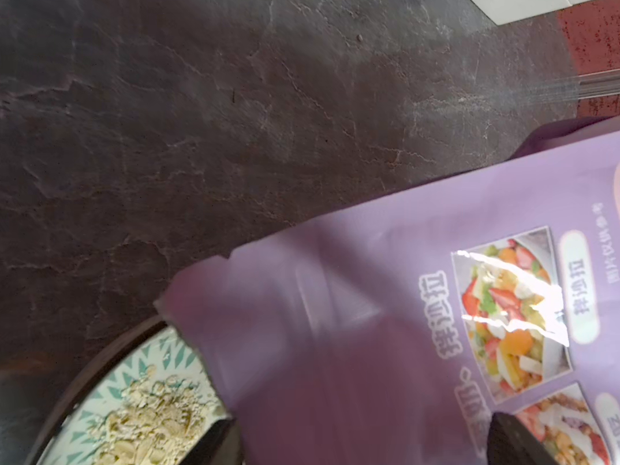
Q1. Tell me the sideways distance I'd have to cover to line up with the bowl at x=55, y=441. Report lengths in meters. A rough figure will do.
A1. Taken left-right from the claw, the bowl at x=55, y=441 is located 0.08 m to the left.

